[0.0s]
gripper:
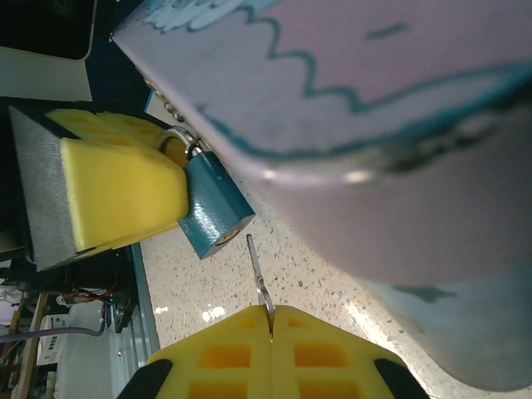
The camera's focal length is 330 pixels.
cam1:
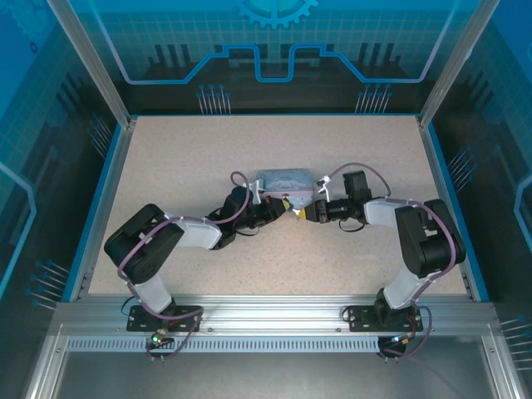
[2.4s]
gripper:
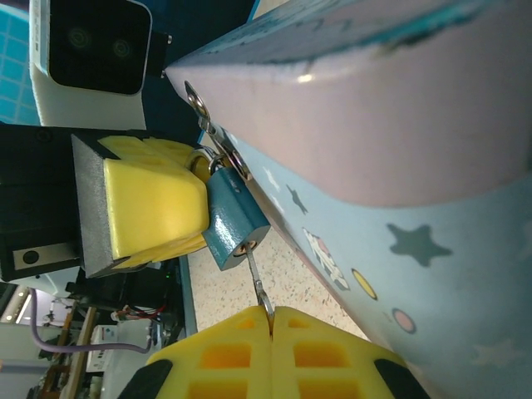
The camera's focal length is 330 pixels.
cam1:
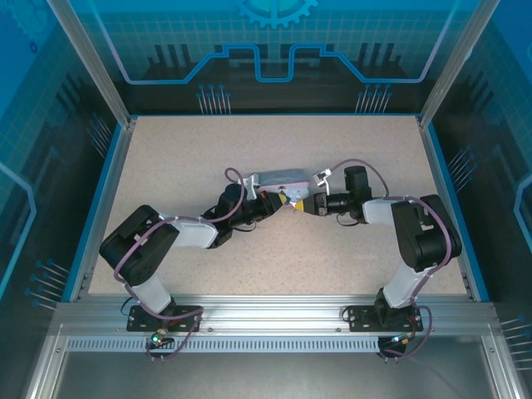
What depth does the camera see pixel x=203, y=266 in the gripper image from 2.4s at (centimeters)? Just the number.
44.3

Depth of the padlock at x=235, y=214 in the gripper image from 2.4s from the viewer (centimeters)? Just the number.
10.2

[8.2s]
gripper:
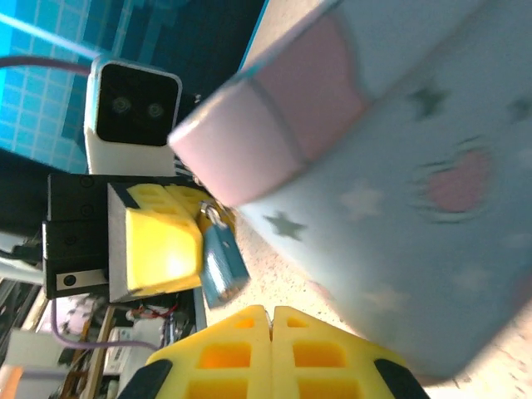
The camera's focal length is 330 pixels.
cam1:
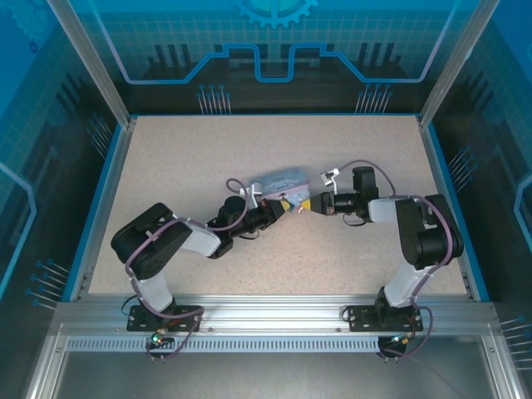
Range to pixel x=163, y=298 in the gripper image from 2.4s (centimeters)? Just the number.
50.8

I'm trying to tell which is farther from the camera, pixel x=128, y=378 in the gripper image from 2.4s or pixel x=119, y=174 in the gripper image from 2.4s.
pixel x=128, y=378 in the gripper image from 2.4s

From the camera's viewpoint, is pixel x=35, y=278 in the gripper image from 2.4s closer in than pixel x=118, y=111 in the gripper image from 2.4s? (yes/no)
no

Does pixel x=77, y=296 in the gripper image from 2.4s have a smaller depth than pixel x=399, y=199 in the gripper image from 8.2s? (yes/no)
no

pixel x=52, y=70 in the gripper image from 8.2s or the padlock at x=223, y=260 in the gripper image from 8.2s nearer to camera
padlock at x=223, y=260 in the gripper image from 8.2s

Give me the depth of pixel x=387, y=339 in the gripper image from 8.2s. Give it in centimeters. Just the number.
7.2

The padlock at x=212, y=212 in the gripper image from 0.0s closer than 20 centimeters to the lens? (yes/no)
yes

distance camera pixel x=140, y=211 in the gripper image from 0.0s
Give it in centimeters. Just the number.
9.6

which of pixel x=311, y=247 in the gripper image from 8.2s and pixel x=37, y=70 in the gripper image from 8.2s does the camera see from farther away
pixel x=37, y=70 in the gripper image from 8.2s

